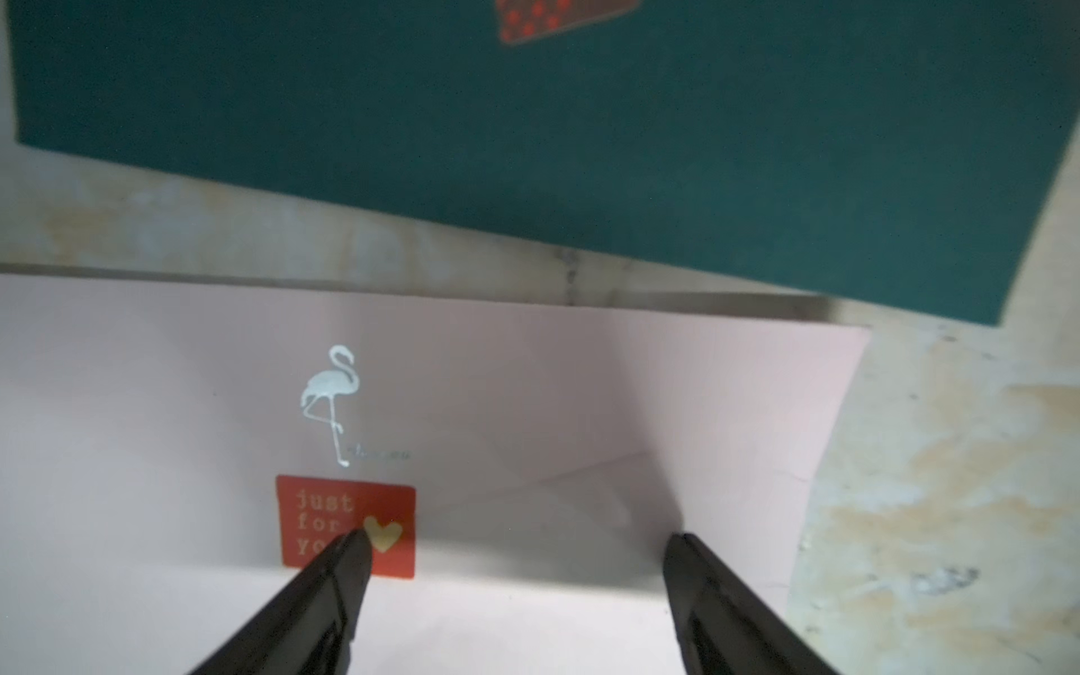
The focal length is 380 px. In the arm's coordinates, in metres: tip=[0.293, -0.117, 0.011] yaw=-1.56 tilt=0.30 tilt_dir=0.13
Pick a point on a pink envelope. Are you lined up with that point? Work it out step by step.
Pink envelope: pixel (526, 409)
Spot straight below the gripper: (524, 551)
Gap right in the image ≈ 0.000 m
Gap up in the image ≈ 0.036 m
Image right, in the arm's axes = (cos(yaw), sin(yaw)) = (cos(-1.56), sin(-1.56)) = (0.011, -1.000)
Image up, in the arm's axes = (-sin(yaw), cos(yaw)) = (1.000, 0.011)
Move = gap right × image right + gap up × image up = 0.000 × (0.011, -1.000) + 0.036 × (1.000, 0.011) = (0.036, 0.000) m
Target = tip + move = (0.293, -0.117) + (0.036, 0.000) = (0.329, -0.117) m
Distance to move = √(0.036² + 0.000²) = 0.036 m
Lined up (within 0.02 m)? 0.036 ≥ 0.02, so no
